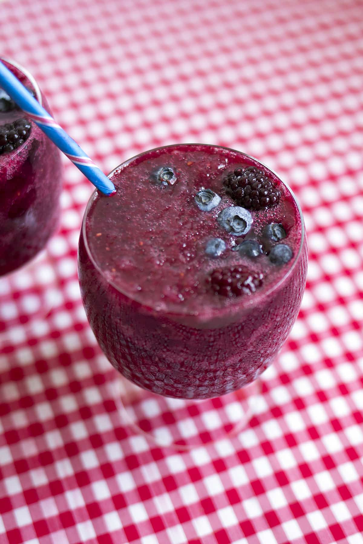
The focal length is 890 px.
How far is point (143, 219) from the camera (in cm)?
33.8
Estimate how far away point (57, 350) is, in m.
0.420
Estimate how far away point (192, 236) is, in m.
0.333
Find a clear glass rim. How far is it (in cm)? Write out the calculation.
Pixel: (220, 311)
Edges: (84, 213), (300, 255)
Size in the image = √((300 − 84)² + (255 − 213)²) = 220 px
Real size ≈ 7.8 cm
Depth = focal length × real size ÷ size in the image = 890 × 7.8 ÷ 220 = 31.6 cm
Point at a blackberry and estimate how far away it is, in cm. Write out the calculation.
Pixel: (234, 281)
Edges: (207, 282), (262, 280)
Size in the image = √((262 − 207)² + (282 − 280)²) = 55 px
Real size ≈ 2.0 cm
Depth = focal length × real size ÷ size in the image = 890 × 2.0 ÷ 55 = 32.4 cm
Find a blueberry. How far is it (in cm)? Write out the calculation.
Pixel: (235, 220)
Edges: (219, 215), (250, 225)
Size in the image = √((250 − 219)² + (225 − 215)²) = 33 px
Real size ≈ 1.3 cm
Depth = focal length × real size ÷ size in the image = 890 × 1.3 ÷ 33 = 35.1 cm
